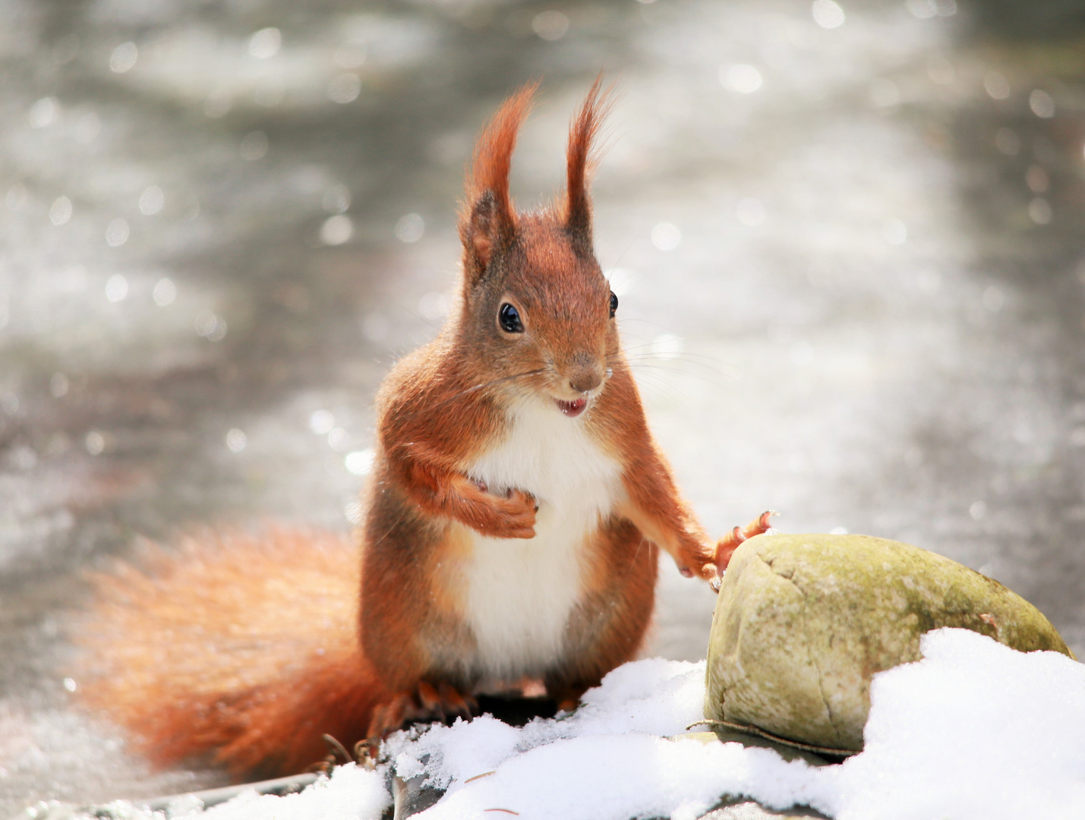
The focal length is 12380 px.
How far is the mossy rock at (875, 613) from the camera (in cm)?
403.1
